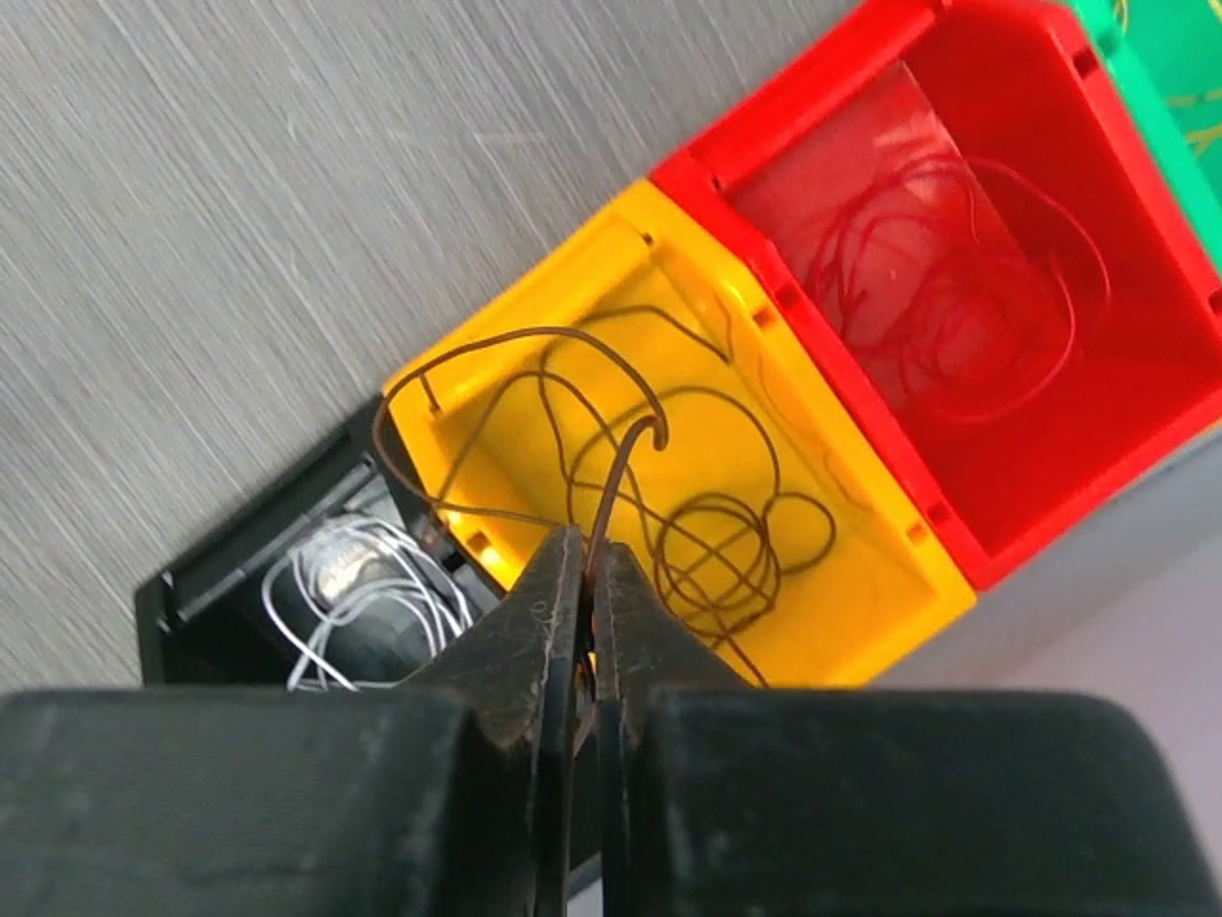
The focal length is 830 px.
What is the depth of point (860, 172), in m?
0.322
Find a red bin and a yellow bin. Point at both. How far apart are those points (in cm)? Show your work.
Red bin: at (927, 182), depth: about 32.4 cm
Yellow bin: at (831, 583), depth: about 31.7 cm
Difference in the image plane: about 16.2 cm
Depth difference = 32.4 - 31.7 = 0.7 cm
Distance = sqrt(difference in the image plane^2 + depth difference^2) = sqrt(16.2^2 + 0.7^2) = 16.2 cm
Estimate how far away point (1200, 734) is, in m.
0.274
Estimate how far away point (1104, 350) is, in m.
0.308
